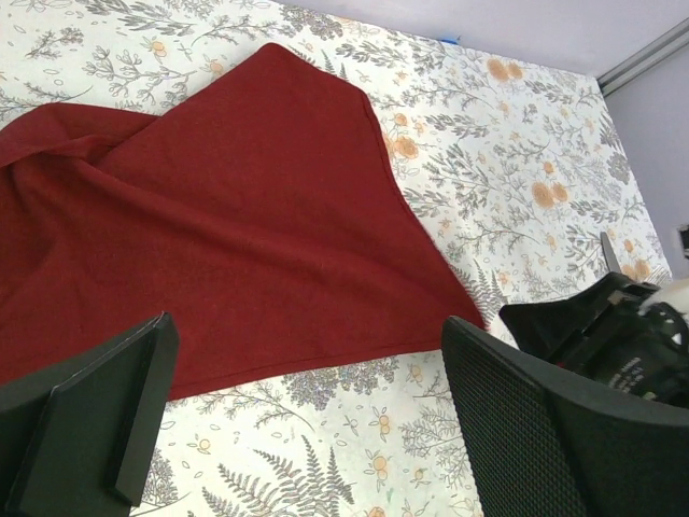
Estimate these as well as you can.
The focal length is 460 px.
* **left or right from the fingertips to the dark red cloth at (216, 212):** left
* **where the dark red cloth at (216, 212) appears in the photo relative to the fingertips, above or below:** above
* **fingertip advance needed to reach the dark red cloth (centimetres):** 21.6
